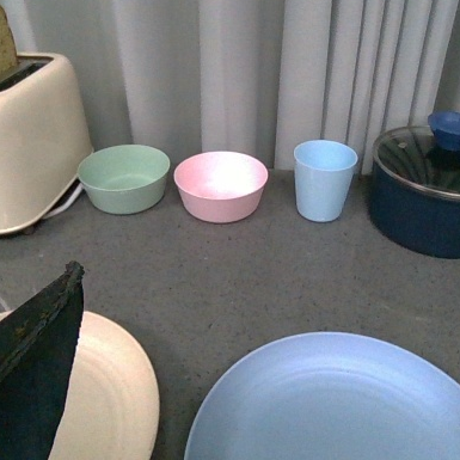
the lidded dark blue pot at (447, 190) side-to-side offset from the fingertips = 20.6 cm right
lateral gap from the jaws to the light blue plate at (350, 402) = 8.1 cm right
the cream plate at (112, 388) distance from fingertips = 31.8 cm
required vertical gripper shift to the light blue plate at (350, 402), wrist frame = 26.7 cm down
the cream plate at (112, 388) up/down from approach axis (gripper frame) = 25.4 cm down
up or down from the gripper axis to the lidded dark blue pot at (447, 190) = down
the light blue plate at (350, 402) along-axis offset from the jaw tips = 15.8 cm
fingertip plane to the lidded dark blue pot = 33.9 cm
